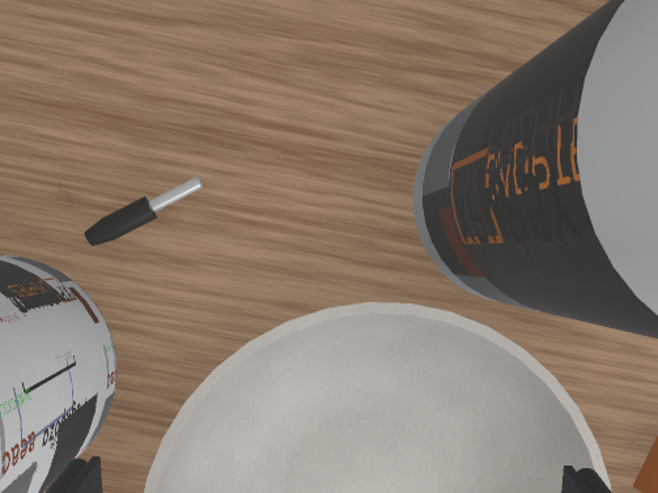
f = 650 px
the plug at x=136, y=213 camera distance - 20.4 cm
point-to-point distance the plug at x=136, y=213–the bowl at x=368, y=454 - 10.8 cm
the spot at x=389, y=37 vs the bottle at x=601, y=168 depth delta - 12.4 cm
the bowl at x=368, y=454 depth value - 21.4 cm
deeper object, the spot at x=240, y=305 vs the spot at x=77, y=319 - the spot at x=240, y=305
